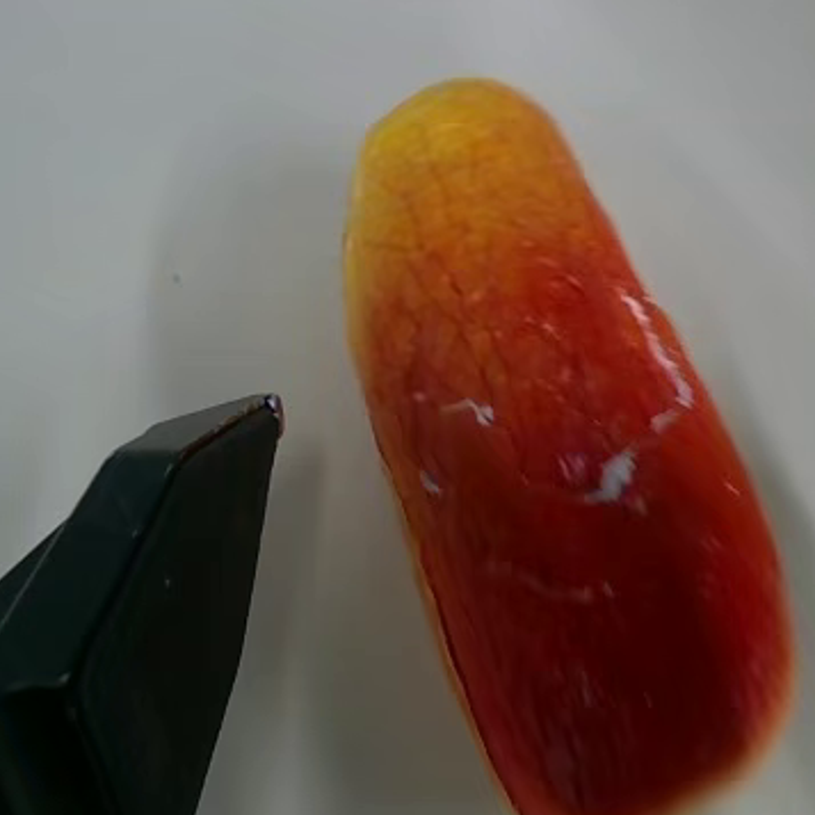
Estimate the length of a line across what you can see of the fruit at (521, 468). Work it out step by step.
Physical size ≈ 4.1 cm
Edge pixels: (403, 512), (707, 400)
Apparent size = sqrt((707 - 403)^2 + (512 - 400)^2) = 324 px
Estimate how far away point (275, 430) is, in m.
0.099
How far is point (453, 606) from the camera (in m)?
0.108
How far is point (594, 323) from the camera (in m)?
0.113
